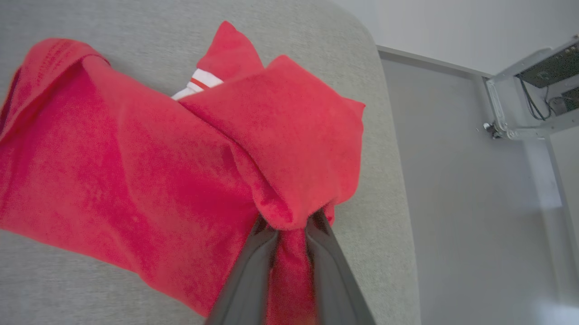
### Which object has the greater depth, point (376, 62) or point (49, 13)?
Point (376, 62).

### Point (376, 62) is how far from point (49, 13) (centimetres)?
33.2 centimeters.

### What depth does the camera see point (83, 133) at (centimetres)?
14.3 centimeters.

### depth of point (380, 98)
I need it in centimetres.
26.2 centimeters.

### Of point (376, 259) and point (63, 291), which is a longer way from the camera?
Point (376, 259).

### Estimate the distance that separates point (83, 133) and point (182, 64). I need it in centimetres.
9.5 centimeters.

### Point (182, 64) is how far from the camera (centimetres)?
19.5 centimeters.

